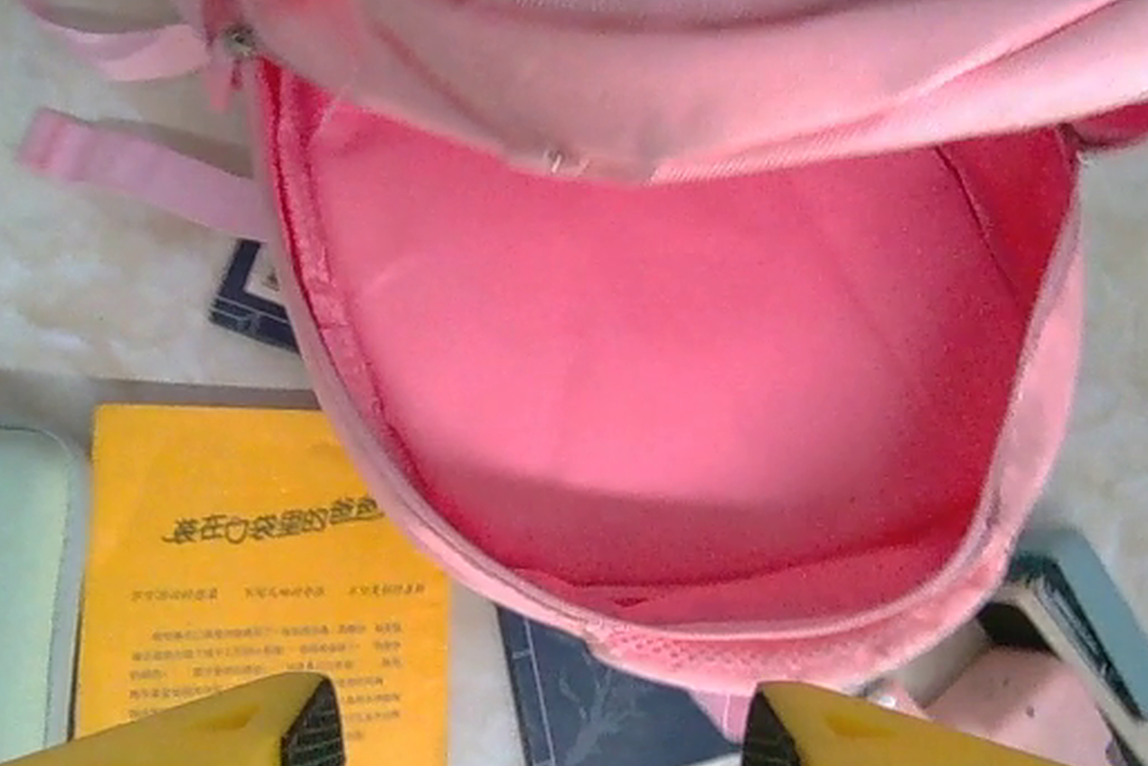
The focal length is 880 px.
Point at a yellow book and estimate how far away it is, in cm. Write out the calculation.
Position in the image: (245, 558)
Endpoints: (78, 663), (445, 672)
Span in the image = √((445 − 78)² + (672 − 663)²) = 367 px
Real span ≈ 14.1 cm
Depth = focal length × real span / span in the image = 880 × 14.1 / 367 = 33.8 cm
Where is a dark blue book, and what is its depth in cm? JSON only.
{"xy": [603, 729], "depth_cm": 39.2}
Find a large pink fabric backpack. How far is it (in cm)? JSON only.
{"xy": [663, 207], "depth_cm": 33.4}
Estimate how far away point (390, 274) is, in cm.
30.4
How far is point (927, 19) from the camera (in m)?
0.149
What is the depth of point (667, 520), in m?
0.303
